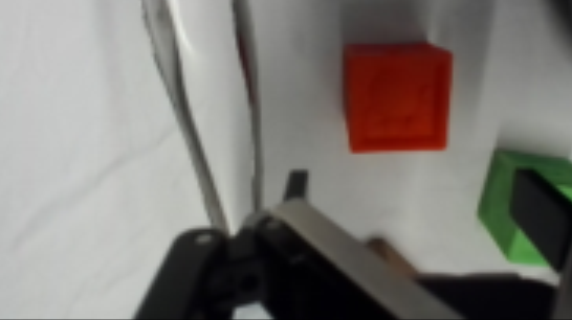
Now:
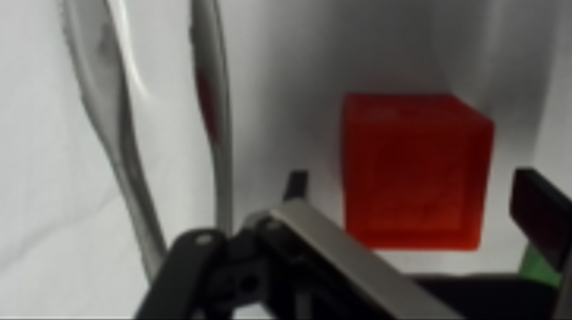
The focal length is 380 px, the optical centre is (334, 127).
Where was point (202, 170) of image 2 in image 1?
[237, 110]
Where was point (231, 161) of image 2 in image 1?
[259, 101]
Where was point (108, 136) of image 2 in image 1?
[169, 83]
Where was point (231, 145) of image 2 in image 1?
[258, 89]
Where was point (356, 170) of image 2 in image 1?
[356, 93]
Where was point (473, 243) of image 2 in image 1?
[442, 143]
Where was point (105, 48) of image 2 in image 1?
[162, 15]
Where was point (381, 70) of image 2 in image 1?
[371, 25]
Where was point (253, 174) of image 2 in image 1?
[276, 111]
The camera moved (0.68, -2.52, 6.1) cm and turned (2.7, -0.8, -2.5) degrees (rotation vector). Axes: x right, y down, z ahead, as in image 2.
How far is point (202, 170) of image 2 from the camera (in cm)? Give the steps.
Match in image 1: (237, 110)
Lens distortion: small
Without the rotation = (237, 110) rotated by (-2.7, 0.8, 2.5) degrees = (243, 124)
Shift in y = 124 - 170 = -46 px
Pixels from centre = 124 - 127 = -3 px
Depth = (focal length · move down - pixels from centre · move ahead) / shift = (380 · (-2.52) - (-3) · 6.1) / (-46) = (-957.6 - (-18.3)) / (-46) = -939.3 / (-46) = 20.4 cm
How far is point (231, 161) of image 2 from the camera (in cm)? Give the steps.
Match in image 1: (259, 101)
Lens distortion: small
Without the rotation = (259, 101) rotated by (-2.7, 0.8, 2.5) degrees = (265, 116)
Shift in y = 116 - 161 = -45 px
Pixels from centre = 116 - 127 = -11 px
Depth = (focal length · move down - pixels from centre · move ahead) / shift = (380 · (-2.52) - (-11) · 6.1) / (-45) = (-957.6 - (-67.1)) / (-45) = -890.5 / (-45) = 19.8 cm
